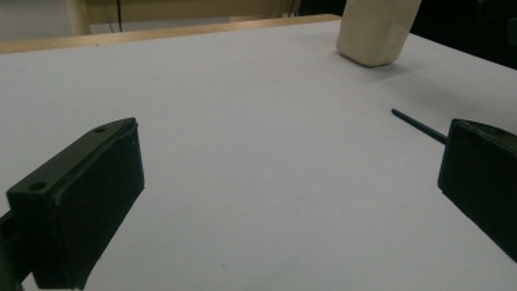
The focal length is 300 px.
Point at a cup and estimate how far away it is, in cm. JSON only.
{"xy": [383, 3], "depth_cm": 39.8}
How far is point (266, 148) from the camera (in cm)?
26.5
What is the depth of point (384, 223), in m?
0.213
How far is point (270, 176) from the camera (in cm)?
23.6
